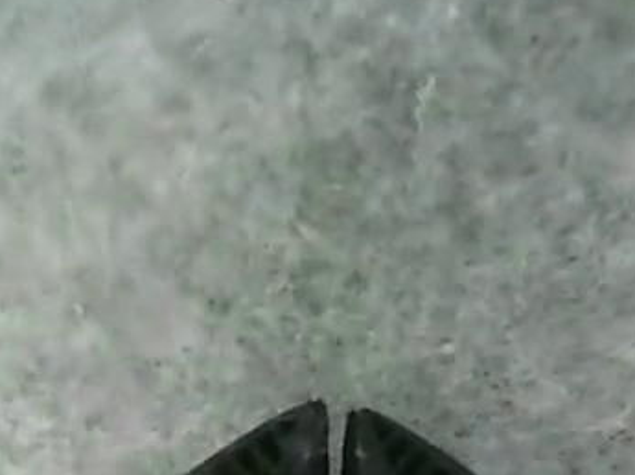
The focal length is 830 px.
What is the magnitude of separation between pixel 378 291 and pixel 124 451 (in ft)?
0.154

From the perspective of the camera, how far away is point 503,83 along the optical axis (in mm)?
112

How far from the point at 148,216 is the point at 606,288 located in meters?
0.067

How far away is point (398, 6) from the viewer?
11.0 centimetres

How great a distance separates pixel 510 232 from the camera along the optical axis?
4.64 inches

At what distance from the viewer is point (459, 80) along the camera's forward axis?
11.2 cm

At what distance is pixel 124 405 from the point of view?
0.127 m

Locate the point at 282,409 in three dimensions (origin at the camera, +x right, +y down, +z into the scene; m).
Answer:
(-0.005, 0.026, 0.128)

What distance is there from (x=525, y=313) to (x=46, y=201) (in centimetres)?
7.0

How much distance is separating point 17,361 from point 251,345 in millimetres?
34

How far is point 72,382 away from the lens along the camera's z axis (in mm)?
127

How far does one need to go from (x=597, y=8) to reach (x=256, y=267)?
58 mm

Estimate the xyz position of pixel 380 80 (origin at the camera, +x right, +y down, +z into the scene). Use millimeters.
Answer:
(8, -21, 113)

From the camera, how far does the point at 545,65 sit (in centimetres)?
11.1

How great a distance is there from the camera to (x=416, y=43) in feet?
0.365

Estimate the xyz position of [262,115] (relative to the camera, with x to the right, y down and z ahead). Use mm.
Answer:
(-7, -16, 115)

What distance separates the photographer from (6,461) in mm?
131

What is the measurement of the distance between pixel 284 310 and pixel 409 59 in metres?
0.040
